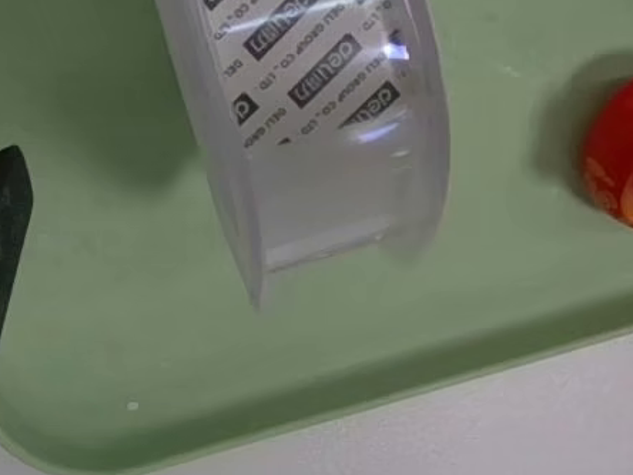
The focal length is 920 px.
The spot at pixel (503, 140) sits 261 millimetres from the camera.
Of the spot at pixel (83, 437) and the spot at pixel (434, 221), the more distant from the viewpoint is the spot at pixel (83, 437).
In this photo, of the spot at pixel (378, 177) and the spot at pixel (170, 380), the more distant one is the spot at pixel (170, 380).
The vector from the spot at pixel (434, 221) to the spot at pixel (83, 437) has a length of 131 millimetres.
